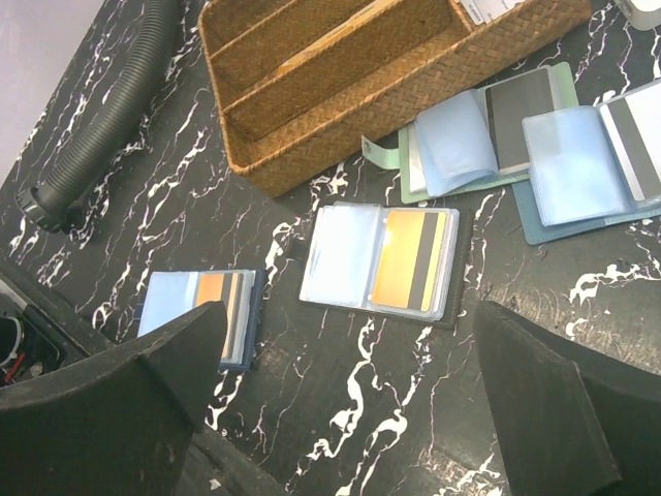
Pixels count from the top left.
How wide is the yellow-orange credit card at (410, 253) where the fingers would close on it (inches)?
Best guess: 2.1 in.

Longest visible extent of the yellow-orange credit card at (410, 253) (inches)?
I'd say 3.4 in.

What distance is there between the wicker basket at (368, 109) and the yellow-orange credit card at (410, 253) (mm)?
135 mm

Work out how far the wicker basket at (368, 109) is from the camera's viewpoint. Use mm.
The camera is 400 mm from the wicker basket at (368, 109).

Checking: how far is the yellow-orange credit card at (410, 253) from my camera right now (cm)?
It's 38.9 cm away.

